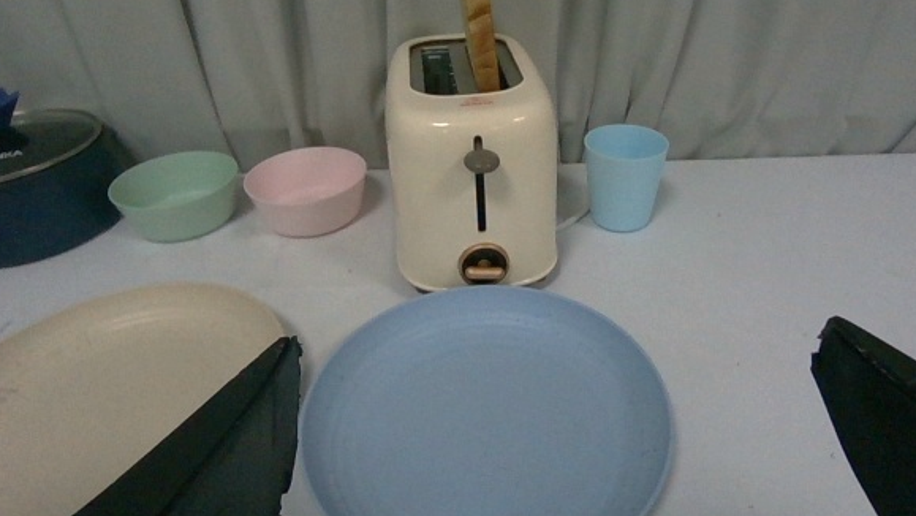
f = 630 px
Compute the lateral displacement of the blue plate @ (x=484, y=424) from the center of the fingertips. A rough figure will do.
Left 7 mm
Is the gripper going to be short of the beige plate @ (x=100, y=398) even after moving 530 mm in the direction it points? Answer yes or no.
No
how much do we shift the wrist sideways to center the fingers on the beige plate @ (x=100, y=398)
A rough figure will do.
Left 270 mm
